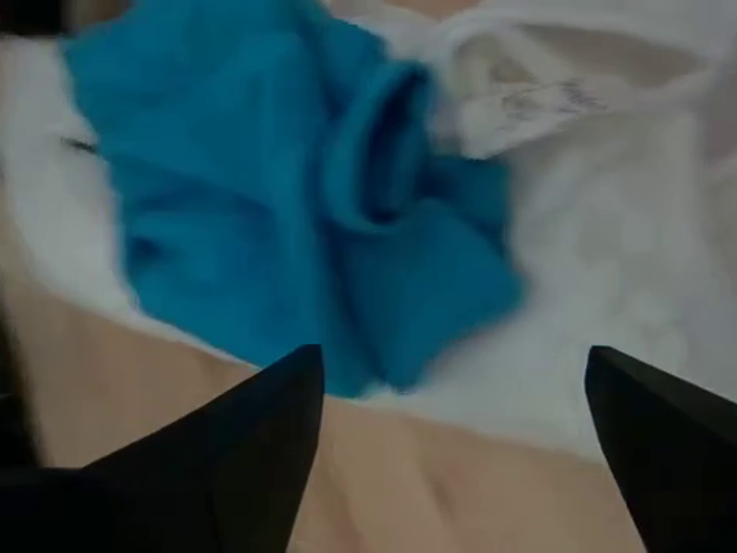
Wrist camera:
How much distance separates the camera from the surface at x=22, y=420?
0.35 meters.
Which one is deeper in the image, the surface at x=702, y=446 or the surface at x=106, y=108?
The surface at x=106, y=108.
Report the depth value at the surface at x=106, y=43.
0.19 meters.
Please compute the straight-line distance between the surface at x=730, y=203 and the surface at x=106, y=43.
0.24 meters.
Please report the distance between the lens and the surface at x=292, y=160.
0.17 meters.
